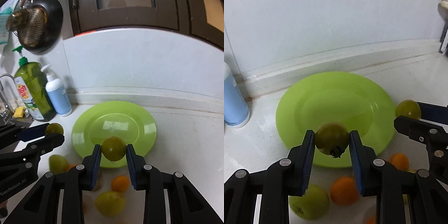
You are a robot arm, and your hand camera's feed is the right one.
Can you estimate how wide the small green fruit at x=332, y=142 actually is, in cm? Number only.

2.7

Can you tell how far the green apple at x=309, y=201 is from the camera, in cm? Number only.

13.6

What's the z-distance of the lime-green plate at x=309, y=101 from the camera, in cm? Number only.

29.9

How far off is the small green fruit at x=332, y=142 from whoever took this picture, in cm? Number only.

10.7

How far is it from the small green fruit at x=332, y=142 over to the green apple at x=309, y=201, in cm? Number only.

9.2

